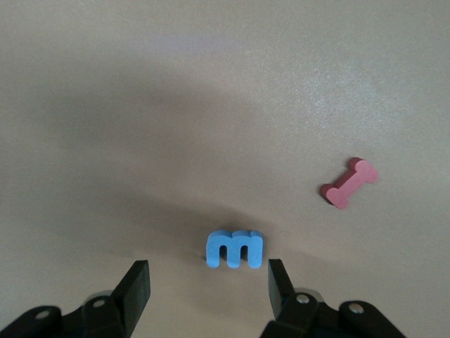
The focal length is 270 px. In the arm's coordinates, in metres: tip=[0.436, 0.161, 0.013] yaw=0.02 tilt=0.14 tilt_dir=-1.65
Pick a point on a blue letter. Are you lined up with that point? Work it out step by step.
Blue letter: at (241, 239)
Going straight down, the gripper lands at: (210, 255)
Gap right in the image ~ 0.020 m
Gap up in the image ~ 0.013 m
Image right, in the arm's axes = (cos(yaw), sin(yaw)) = (cos(0.02), sin(0.02)) = (1.000, 0.020)
Image up, in the arm's axes = (-sin(yaw), cos(yaw)) = (-0.020, 1.000)
Move = gap right * image right + gap up * image up = 0.020 * (1.000, 0.020) + 0.013 * (-0.020, 1.000) = (0.020, 0.013) m
New position = tip + move = (0.436, 0.161) + (0.020, 0.013) = (0.456, 0.174) m
Distance to move = sqrt(0.020**2 + 0.013**2) = 0.024 m
Lined up (within 0.02 m)? 0.024 >= 0.02, so no
